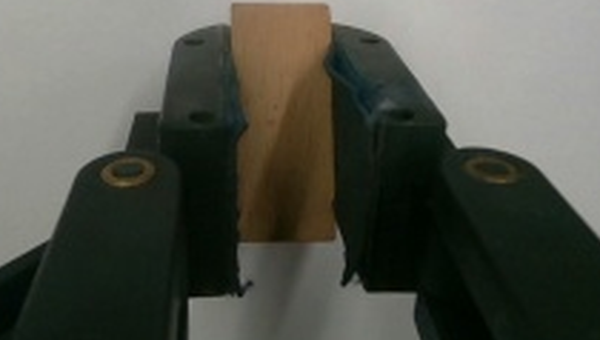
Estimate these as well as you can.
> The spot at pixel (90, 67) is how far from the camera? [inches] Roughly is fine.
4 inches
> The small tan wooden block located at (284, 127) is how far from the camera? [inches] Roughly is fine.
4 inches
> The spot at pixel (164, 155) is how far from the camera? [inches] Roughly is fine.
3 inches
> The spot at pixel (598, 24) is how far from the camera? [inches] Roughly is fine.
5 inches
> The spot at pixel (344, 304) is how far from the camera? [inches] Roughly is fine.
5 inches
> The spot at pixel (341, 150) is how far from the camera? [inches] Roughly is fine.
4 inches
